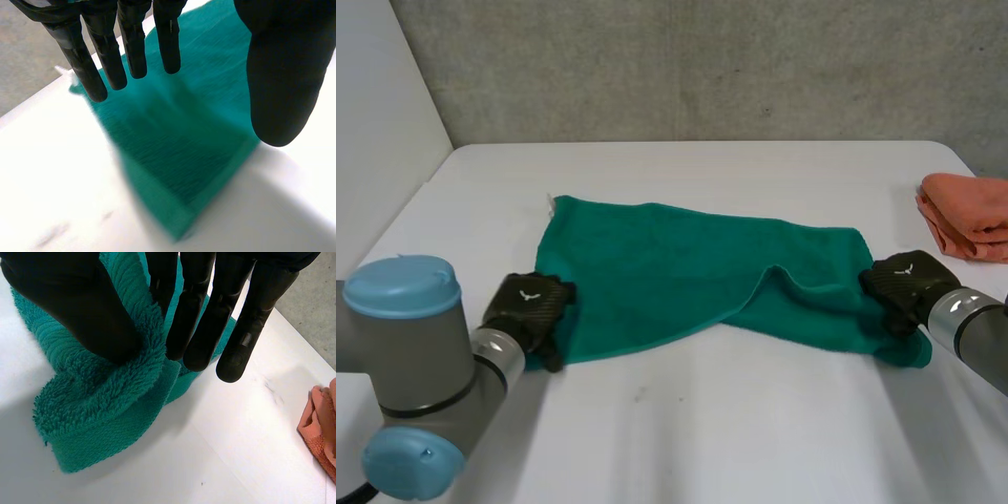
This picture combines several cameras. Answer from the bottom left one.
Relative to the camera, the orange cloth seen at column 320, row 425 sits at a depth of 10.1 inches.
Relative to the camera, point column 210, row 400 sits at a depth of 8.1 inches.
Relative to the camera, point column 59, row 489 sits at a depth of 4.2 inches.
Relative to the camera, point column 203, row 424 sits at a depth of 7.2 inches.
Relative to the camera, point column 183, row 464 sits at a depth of 6.0 inches.
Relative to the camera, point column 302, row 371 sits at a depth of 15.6 inches.
